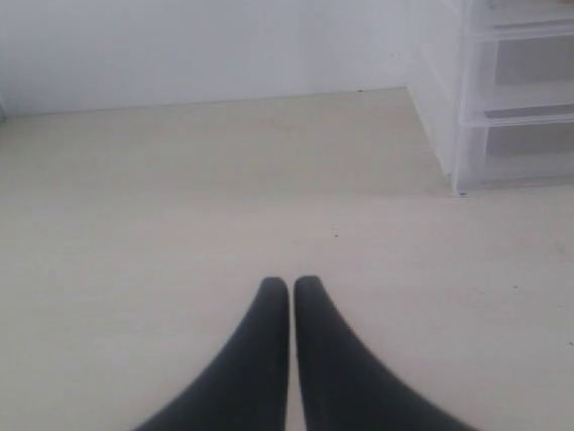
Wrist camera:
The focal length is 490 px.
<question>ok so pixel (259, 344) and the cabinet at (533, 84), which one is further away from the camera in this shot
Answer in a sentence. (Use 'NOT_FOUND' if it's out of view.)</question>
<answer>The more distant is the cabinet at (533, 84).</answer>
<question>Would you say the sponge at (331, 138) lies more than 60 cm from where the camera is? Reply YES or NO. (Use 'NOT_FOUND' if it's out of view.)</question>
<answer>NOT_FOUND</answer>
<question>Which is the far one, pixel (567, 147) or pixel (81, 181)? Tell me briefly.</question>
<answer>Pixel (81, 181), I'd say.</answer>
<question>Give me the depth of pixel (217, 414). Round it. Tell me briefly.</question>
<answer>7 cm, roughly.</answer>
